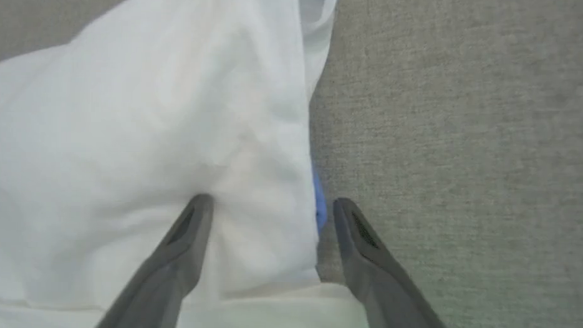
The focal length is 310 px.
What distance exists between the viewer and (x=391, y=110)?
11.5 centimetres

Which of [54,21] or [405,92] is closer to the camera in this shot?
[405,92]

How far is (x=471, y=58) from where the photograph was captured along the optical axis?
11.2cm

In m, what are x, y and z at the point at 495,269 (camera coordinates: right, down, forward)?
(0.061, 0.032, 0.096)

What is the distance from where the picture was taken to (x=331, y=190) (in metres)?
0.114

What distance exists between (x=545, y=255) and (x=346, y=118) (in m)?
0.073

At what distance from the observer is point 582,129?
0.098m

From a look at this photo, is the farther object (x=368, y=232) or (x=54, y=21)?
(x=54, y=21)

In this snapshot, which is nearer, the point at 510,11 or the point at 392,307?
the point at 392,307

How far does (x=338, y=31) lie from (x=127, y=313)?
0.121 meters

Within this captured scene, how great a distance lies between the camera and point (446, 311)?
0.097 m

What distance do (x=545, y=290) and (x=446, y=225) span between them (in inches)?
1.21

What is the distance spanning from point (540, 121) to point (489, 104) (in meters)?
0.015

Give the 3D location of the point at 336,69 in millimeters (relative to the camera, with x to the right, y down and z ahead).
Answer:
(18, -37, 125)

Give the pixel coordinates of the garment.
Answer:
(111,140)

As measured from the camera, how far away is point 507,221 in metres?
0.098

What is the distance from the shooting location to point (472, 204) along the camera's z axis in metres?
0.102

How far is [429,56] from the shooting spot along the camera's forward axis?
0.381 ft
